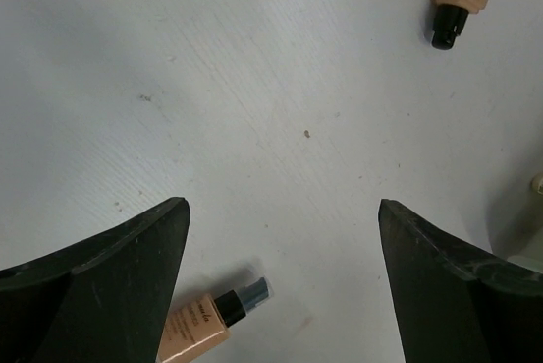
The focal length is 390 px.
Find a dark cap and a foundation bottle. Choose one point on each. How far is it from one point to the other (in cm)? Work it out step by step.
Dark cap: at (451, 17), depth ≈ 29.6 cm
Foundation bottle: at (195, 329), depth ≈ 27.9 cm
Gap in the image plane ≈ 30.2 cm
Depth gap = 29.6 − 27.9 = 1.7 cm
Distance = √(gap in the image plane² + depth gap²) = √(30.2² + 1.7²) = 30.2 cm
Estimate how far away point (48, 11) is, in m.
0.197
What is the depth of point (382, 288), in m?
0.404
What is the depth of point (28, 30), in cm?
19.7
